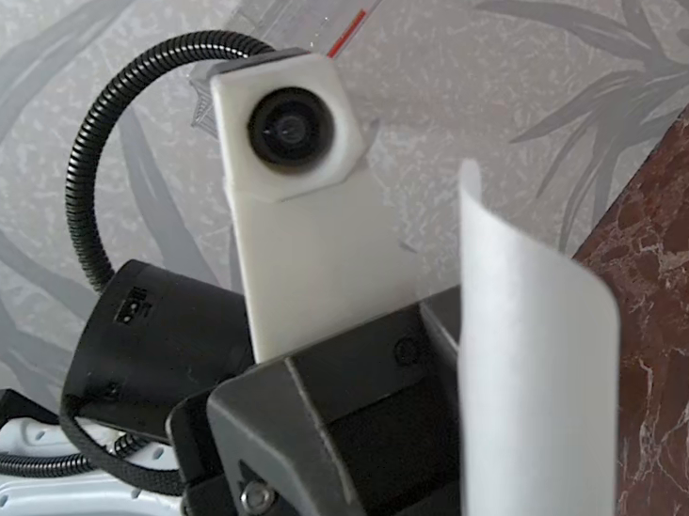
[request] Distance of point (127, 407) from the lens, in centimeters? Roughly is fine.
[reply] Around 26 centimeters.
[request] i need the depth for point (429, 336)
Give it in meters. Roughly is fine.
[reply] The depth is 0.18 meters.
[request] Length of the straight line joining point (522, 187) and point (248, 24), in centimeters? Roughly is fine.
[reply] About 33 centimeters, straight-line.
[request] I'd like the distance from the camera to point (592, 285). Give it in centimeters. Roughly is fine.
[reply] Looks like 6 centimeters.
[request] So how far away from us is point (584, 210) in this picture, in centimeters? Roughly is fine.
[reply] Roughly 72 centimeters from the viewpoint.
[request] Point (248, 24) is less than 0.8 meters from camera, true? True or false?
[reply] true
